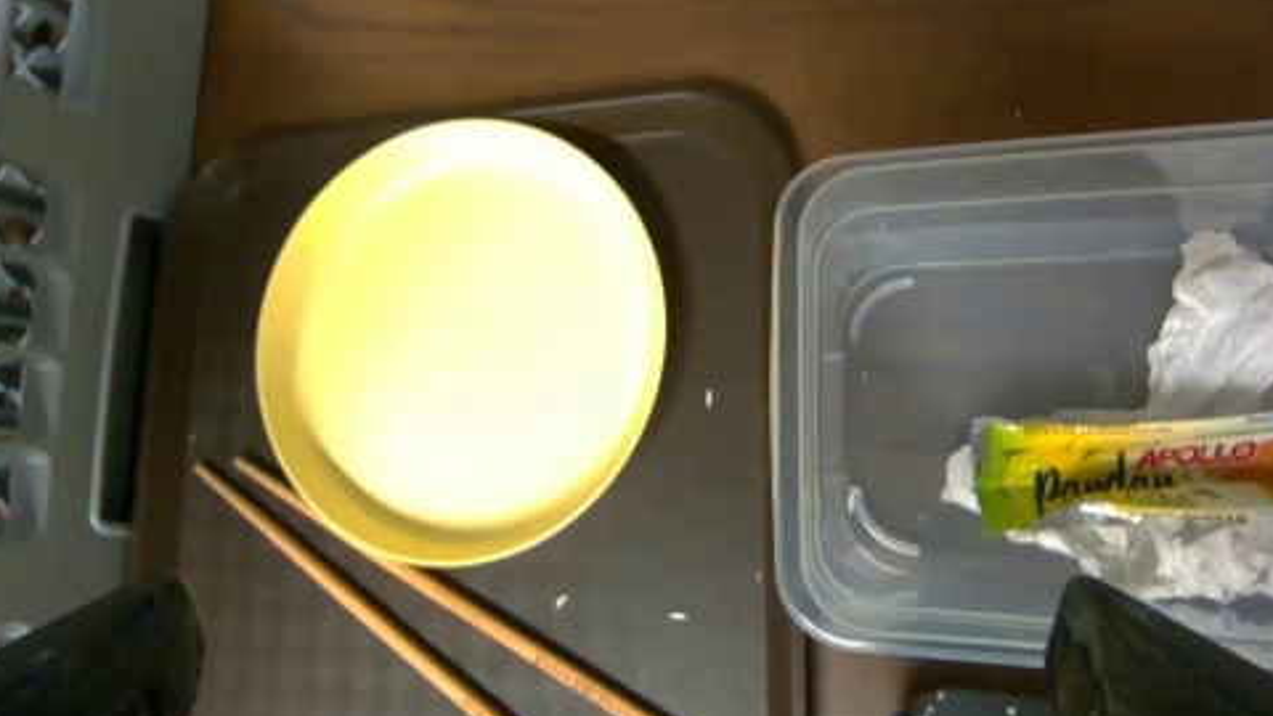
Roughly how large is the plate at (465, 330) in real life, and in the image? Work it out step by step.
True span ≈ 18.7 cm
Opposite edges: (460, 120), (460, 563)
Span in pixels = 563 - 120 = 443 px
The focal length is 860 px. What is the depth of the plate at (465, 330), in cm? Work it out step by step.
Depth = focal length × true span / span in pixels = 860 × 18.7 / 443 = 36.3 cm
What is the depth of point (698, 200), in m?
0.356
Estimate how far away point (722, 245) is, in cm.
35.0
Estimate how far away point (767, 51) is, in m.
0.359
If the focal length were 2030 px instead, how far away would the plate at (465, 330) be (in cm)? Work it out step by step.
Depth = focal length × true span / span in pixels = 2030 × 18.7 / 443 = 85.7 cm
